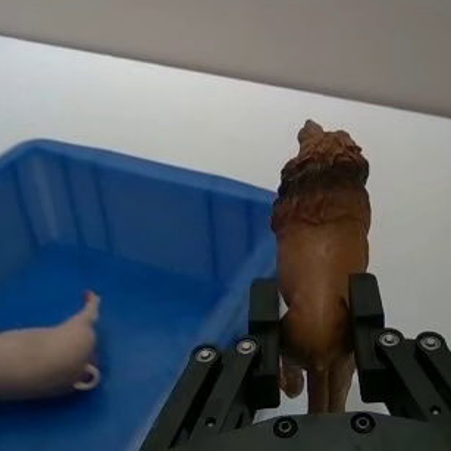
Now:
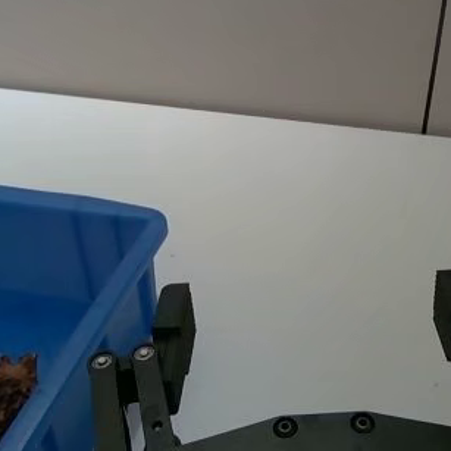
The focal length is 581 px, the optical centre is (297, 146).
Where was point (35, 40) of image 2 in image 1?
[173, 17]
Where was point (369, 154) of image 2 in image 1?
out of view
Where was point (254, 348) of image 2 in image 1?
hidden
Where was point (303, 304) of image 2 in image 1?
[434, 314]
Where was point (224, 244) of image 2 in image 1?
hidden
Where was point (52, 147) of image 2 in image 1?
[182, 123]
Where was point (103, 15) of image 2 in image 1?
out of view
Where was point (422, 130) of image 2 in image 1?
out of view
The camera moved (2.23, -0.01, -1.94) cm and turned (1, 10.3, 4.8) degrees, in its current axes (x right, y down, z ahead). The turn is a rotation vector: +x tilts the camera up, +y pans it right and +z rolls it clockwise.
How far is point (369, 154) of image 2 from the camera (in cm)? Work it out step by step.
In image 1: out of view, so can't triangulate
Depth by eye ≈ 50.0 cm
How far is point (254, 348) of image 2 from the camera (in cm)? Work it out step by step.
In image 1: hidden, so can't triangulate
Depth by eye ≈ 32.5 cm
